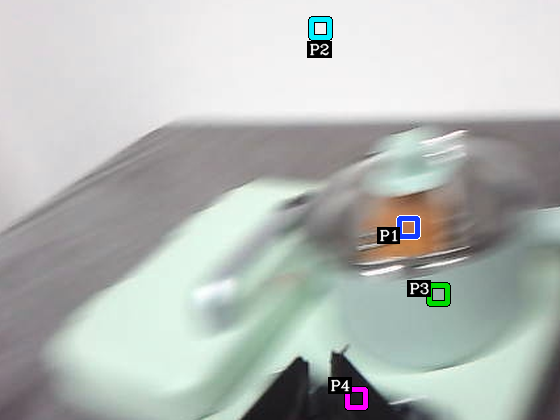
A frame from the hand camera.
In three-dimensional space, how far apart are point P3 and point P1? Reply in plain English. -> They're about 5.6 cm apart.
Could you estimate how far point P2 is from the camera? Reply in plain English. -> 86.8 cm or so.
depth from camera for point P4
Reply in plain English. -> About 9.9 cm.
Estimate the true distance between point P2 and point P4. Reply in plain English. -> Just about 82.5 cm.
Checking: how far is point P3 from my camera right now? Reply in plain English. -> Around 35.2 cm.
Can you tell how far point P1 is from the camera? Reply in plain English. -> Point P1 sits about 39.0 cm away.
